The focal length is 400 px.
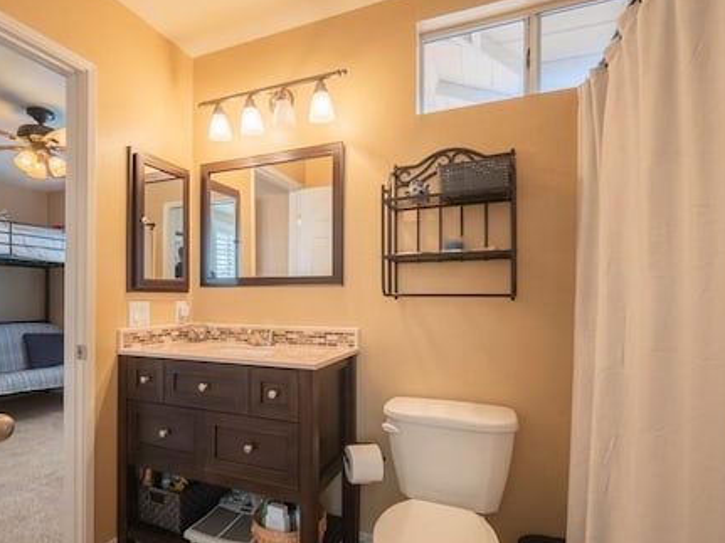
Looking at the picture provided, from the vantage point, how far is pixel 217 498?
1910 millimetres

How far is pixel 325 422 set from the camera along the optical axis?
1.60 metres

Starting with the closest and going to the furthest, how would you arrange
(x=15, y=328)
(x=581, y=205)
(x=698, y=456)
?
(x=698, y=456), (x=581, y=205), (x=15, y=328)

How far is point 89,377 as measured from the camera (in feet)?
5.39

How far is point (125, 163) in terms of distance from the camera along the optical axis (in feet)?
6.10

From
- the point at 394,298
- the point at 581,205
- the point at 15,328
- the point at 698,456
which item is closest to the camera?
the point at 698,456

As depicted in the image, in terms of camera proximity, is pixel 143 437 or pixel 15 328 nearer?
pixel 143 437

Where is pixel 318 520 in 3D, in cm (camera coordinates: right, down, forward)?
(-18, 98, 152)

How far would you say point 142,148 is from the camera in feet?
6.40

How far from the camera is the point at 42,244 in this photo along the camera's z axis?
4.39 meters

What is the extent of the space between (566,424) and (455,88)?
1.56 meters

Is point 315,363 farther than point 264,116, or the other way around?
point 264,116

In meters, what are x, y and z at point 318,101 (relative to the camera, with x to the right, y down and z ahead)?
(-0.22, -0.81, 1.92)

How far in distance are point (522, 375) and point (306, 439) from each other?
3.01 feet

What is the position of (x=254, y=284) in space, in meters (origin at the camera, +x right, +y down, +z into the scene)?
(-0.59, 0.08, 2.13)

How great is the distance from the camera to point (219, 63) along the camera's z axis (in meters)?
2.27

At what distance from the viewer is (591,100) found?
1.45 m

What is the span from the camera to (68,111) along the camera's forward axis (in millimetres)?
1699

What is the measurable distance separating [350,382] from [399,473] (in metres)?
0.46

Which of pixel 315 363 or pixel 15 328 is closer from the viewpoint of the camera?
pixel 315 363

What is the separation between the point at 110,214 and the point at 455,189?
5.10ft

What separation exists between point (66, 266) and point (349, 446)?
1.47m

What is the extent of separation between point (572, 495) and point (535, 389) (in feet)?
1.36
